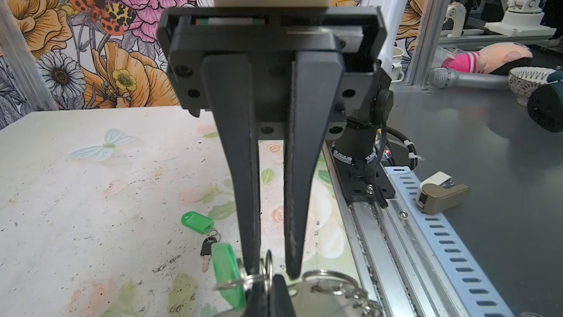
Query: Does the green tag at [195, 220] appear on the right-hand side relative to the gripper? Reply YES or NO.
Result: NO
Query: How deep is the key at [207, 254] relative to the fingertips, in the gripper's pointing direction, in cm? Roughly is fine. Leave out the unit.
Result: 16
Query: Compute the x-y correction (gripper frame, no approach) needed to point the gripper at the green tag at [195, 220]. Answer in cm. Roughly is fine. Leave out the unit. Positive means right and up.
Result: [-10, -16]
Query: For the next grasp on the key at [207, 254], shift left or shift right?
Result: left
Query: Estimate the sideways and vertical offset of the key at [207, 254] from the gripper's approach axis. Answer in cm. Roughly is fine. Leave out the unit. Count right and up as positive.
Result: [-7, -16]
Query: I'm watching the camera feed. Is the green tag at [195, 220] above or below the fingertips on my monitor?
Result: above
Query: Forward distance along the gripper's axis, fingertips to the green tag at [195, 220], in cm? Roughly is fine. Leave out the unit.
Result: 21
